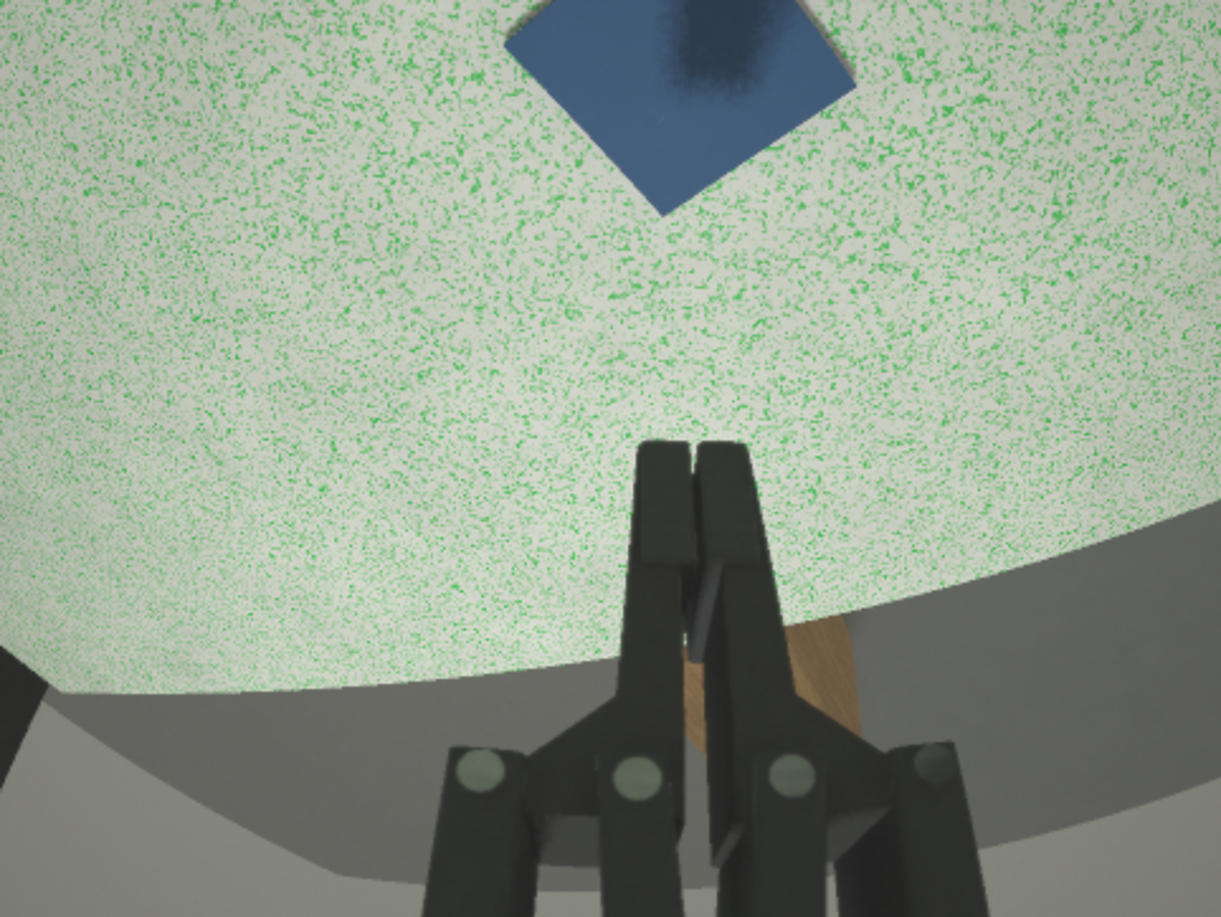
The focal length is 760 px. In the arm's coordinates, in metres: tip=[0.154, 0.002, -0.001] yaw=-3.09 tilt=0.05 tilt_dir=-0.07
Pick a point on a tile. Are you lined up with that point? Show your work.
Tile: pixel (682, 54)
Where the gripper would land: (687, 213)
Gap right in the picture ~ -0.003 m
Gap up in the picture ~ 0.041 m
Picture right, in the arm's axes = (cos(yaw), sin(yaw)) = (cos(-3.09), sin(-3.09)) = (-0.999, -0.052)
Picture up, in the arm's axes = (-sin(yaw), cos(yaw)) = (0.052, -0.999)
Move = gap right * picture right + gap up * picture up = -0.003 * (-0.999, -0.052) + 0.041 * (0.052, -0.999) = (0.005, -0.041) m
Goal = tip + move = (0.154, 0.002) + (0.005, -0.041) = (0.159, -0.039) m
Length of the move = sqrt(0.005**2 + (-0.041)**2) = 0.041 m
Lined up (within 0.02 m)? 0.041 >= 0.02, so no
